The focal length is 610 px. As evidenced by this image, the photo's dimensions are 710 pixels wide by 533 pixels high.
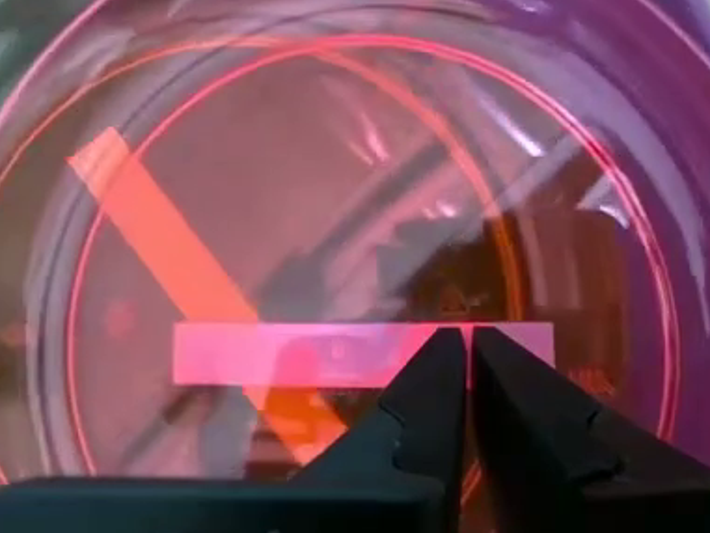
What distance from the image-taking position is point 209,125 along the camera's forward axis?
13.7 centimetres

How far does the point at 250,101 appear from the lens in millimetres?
136

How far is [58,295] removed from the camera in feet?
0.467

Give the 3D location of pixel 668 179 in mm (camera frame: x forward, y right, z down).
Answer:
(123, 67, -19)

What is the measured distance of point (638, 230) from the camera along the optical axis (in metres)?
0.124

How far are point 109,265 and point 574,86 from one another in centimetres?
10.9

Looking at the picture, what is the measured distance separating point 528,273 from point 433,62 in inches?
1.95

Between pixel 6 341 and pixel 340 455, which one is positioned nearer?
pixel 340 455

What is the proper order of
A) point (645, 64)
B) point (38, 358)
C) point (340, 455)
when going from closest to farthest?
point (340, 455), point (645, 64), point (38, 358)

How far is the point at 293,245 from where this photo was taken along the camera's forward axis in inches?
5.22

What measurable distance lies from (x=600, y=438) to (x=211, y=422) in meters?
0.093

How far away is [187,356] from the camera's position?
13.4 cm

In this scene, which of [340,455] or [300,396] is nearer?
[340,455]

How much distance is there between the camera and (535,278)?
0.407 feet

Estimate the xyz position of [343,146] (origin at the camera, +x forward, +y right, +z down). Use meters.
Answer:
(0.133, -0.002, -0.026)

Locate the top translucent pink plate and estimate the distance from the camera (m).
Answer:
(369, 351), 0.122 m

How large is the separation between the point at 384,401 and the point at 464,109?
75mm

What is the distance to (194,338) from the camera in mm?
133
